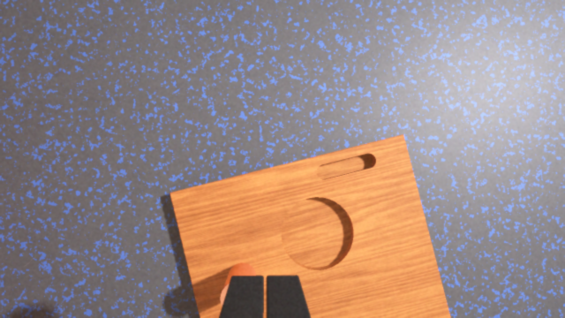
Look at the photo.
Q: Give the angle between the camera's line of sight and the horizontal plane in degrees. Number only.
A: 87
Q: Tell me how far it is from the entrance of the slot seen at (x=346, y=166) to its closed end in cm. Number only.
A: 0.8
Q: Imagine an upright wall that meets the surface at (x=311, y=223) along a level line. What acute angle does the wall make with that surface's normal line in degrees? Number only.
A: 0
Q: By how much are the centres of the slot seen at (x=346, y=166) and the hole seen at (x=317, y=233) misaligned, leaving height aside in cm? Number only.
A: 4.9
